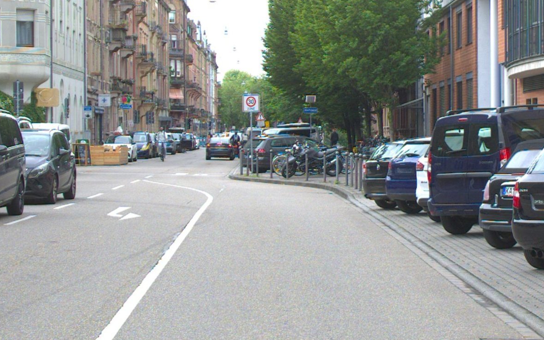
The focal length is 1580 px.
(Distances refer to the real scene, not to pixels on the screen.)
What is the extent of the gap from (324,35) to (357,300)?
200ft

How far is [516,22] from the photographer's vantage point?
59.0 metres

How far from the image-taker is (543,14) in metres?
46.7

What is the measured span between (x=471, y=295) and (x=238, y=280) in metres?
2.58

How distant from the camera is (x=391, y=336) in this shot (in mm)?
12358

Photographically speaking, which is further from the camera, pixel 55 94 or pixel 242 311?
pixel 55 94

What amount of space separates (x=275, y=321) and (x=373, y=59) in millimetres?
54651

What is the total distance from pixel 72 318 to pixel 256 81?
46.2 metres

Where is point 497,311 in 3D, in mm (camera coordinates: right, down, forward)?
(2054, 1275, 14327)

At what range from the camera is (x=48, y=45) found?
243ft

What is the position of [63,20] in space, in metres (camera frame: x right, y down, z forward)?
(-10.01, -7.16, 76.16)

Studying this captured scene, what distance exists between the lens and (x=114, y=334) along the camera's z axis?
12.1 metres

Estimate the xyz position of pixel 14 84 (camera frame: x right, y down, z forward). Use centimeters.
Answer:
(-1200, -395, 7370)

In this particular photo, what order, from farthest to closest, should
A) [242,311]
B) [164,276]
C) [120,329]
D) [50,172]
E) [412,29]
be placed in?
[412,29], [50,172], [164,276], [242,311], [120,329]

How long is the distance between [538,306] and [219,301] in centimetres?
293

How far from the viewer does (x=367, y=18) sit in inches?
2696

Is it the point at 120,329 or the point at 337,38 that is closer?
the point at 120,329

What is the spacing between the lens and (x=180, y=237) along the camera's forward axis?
23390 mm

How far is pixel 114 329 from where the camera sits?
1240 cm

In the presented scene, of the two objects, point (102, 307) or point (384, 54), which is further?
point (384, 54)

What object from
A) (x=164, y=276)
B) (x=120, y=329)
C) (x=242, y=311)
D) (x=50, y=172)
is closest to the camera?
(x=120, y=329)

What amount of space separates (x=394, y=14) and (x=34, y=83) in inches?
612

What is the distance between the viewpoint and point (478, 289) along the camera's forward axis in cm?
1630
